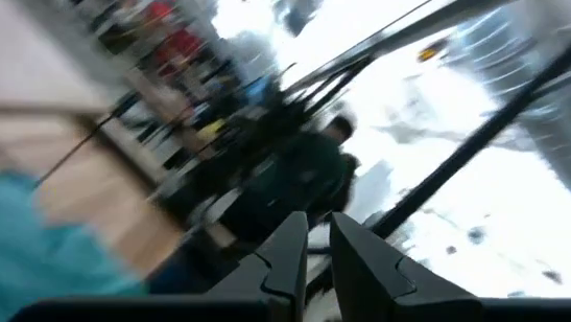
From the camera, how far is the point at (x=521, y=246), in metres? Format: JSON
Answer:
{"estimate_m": 3.572}
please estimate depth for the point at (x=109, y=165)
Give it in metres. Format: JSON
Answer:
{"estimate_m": 0.660}
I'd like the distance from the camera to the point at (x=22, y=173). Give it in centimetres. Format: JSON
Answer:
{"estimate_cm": 40.0}
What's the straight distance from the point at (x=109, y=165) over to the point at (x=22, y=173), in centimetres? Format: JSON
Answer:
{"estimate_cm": 26.1}
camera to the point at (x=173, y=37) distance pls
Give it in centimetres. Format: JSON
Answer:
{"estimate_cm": 443.7}
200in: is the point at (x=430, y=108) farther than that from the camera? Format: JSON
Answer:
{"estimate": false}
